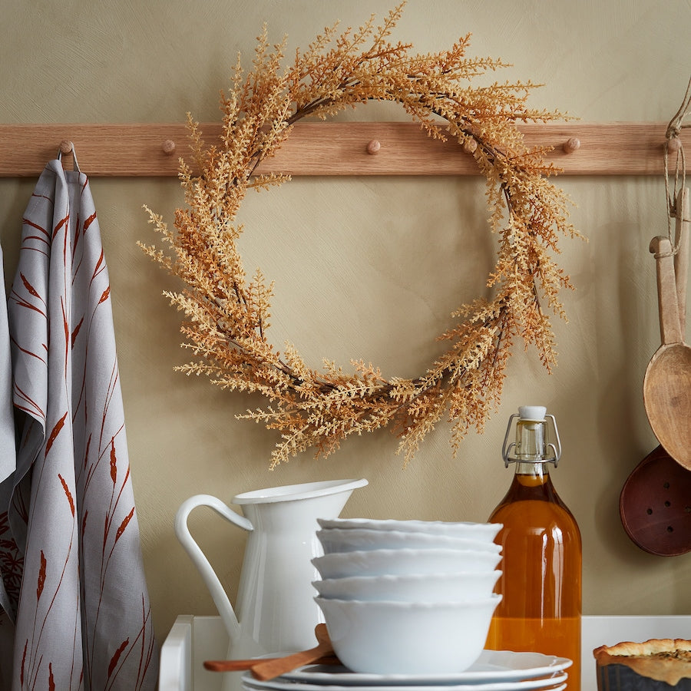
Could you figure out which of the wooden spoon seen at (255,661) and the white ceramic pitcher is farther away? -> the white ceramic pitcher
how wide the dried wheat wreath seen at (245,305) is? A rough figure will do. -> approximately 0.43m
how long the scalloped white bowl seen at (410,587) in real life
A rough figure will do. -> approximately 0.14m
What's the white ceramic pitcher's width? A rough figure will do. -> approximately 0.17m
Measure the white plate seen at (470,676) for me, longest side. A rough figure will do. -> approximately 0.23m
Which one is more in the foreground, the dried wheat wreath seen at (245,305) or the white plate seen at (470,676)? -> the white plate
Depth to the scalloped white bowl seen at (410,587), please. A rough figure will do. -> approximately 0.89m
